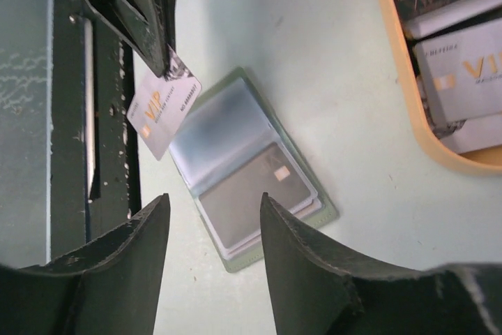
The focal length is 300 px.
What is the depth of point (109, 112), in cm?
34.8
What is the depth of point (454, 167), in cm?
19.4
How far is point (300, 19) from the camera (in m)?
0.27
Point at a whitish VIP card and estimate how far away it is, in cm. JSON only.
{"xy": [166, 94], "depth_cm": 22.7}
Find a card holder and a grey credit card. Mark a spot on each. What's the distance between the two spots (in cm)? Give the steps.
Card holder: pixel (238, 160), depth ≈ 26.1 cm
Grey credit card: pixel (269, 174), depth ≈ 24.7 cm
Offset in the image plane ≈ 2.8 cm
Depth offset = 26.1 - 24.7 = 1.4 cm
Total distance = sqrt(offset in the image plane^2 + depth offset^2) = sqrt(2.8^2 + 1.4^2) = 3.1 cm
